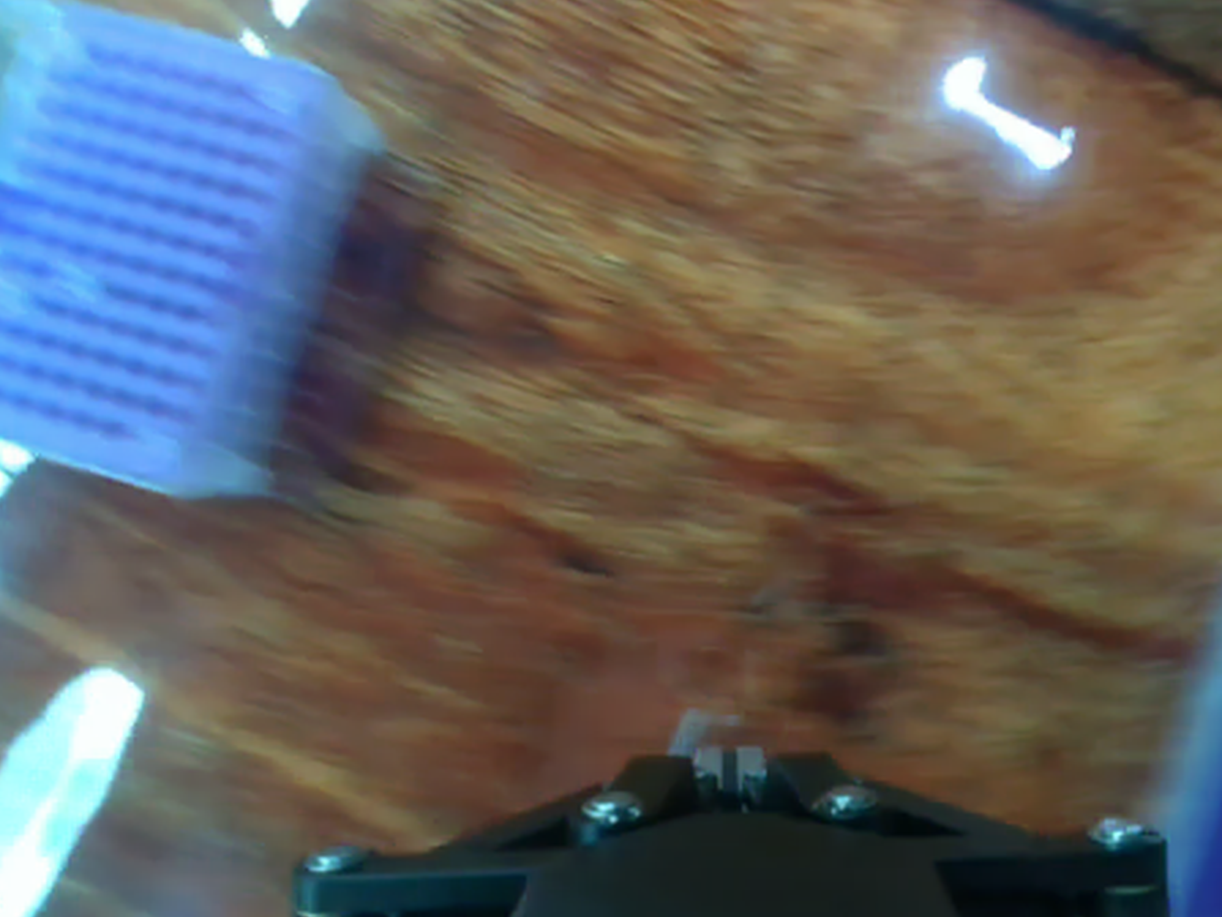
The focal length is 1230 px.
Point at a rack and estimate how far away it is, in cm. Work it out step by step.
Pixel: (124, 260)
Opposite edges: (17, 442), (137, 20)
Apparent span = sqrt((137 - 17)^2 + (442 - 20)^2) = 439 px
True span: about 12.0 cm
Depth = focal length * true span / apparent span = 1230 * 12.0 / 439 = 33.6 cm
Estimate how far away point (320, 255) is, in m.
0.375
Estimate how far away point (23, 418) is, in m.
0.332
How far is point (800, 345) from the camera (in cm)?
37.0
